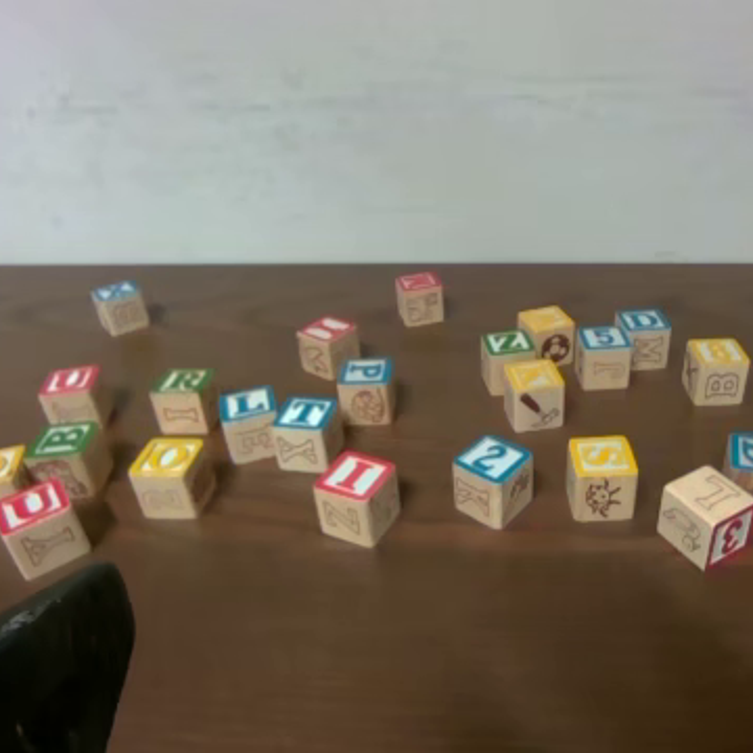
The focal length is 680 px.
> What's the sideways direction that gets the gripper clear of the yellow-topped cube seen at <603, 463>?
left
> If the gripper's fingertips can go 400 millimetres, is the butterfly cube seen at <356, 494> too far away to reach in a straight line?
Nope
